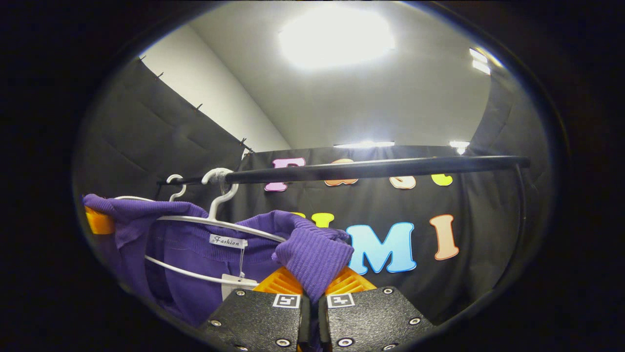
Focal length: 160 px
Looking at this photo, what's the depth of the cardigan at <195, 249> in cm? 16.0 cm.
The surface at <209, 259> or the surface at <397, 104>, farther from camera? The surface at <397, 104>.
Check if the rail at <371, 169> is closer to camera than the surface at <229, 91>. (yes/no) Yes.
